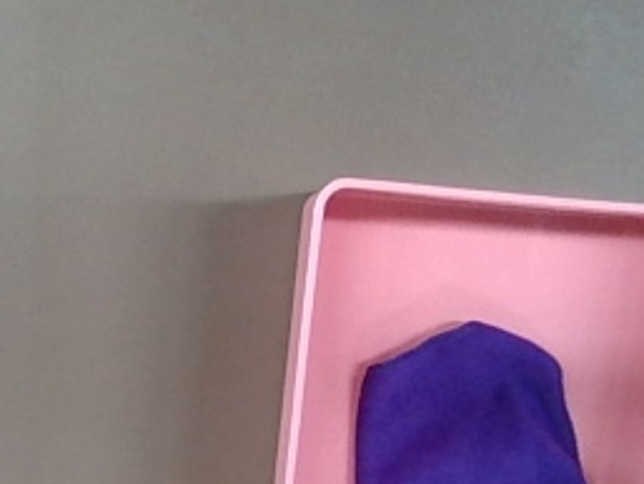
**What is the depth value of the point at (409, 231), in m?**
Roughly 0.557 m

**Need depth of the point at (216, 329) from the camera. In m, please.**
Roughly 0.546 m

**Need depth of the point at (93, 106) from the camera. In m, please.**
Roughly 0.524 m

**How distant is the point at (364, 447) from the point at (216, 329), in m?**
Roughly 0.110 m

**What's the camera's distance to the point at (364, 447), in m?**
Roughly 0.559 m

